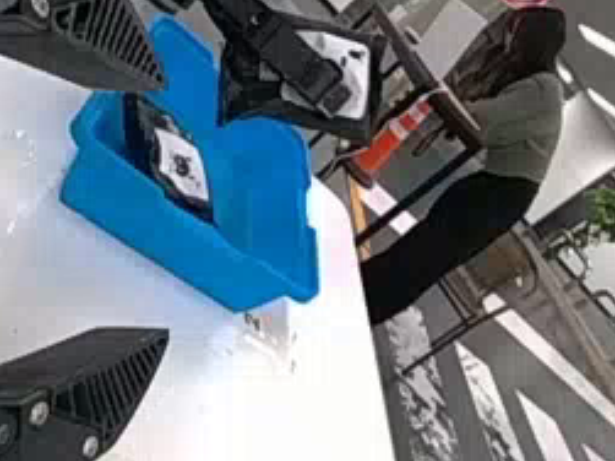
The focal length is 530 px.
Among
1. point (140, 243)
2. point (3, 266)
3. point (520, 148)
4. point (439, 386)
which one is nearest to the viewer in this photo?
point (3, 266)

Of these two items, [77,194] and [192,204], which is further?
[192,204]

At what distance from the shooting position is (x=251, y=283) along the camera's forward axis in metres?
0.449

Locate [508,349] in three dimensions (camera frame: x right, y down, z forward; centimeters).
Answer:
(147.3, 87.1, 382.7)

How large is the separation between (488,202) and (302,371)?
1513 millimetres

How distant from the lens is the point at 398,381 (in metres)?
2.332

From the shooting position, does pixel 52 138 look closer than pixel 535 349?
Yes

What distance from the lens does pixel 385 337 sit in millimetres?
2536

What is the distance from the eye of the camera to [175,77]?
2.035 feet

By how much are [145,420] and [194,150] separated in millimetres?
281

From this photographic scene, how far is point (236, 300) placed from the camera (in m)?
0.471

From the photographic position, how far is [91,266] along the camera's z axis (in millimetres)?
401

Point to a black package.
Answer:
(356,64)

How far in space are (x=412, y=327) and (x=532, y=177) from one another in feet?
4.196

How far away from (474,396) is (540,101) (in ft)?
5.651

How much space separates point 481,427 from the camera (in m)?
2.613

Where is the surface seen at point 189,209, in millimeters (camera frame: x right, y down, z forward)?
(-108, -20, 505)

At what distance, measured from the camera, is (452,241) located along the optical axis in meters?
1.936
